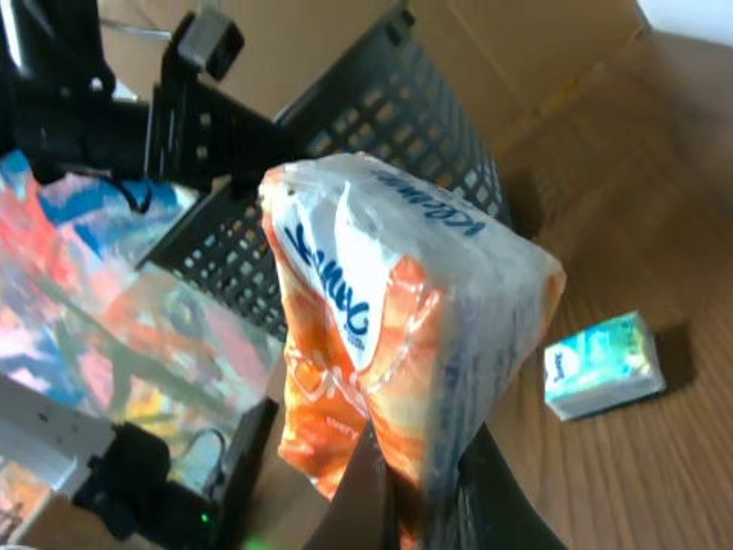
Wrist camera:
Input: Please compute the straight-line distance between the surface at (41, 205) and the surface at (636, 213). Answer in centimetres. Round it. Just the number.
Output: 112
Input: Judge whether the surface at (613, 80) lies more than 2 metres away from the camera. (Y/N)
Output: N
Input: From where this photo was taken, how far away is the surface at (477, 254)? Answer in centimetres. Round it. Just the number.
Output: 7
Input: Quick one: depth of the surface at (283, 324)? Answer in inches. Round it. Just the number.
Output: 26
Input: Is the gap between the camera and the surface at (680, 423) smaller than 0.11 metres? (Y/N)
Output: N
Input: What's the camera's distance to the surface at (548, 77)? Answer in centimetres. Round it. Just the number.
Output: 82
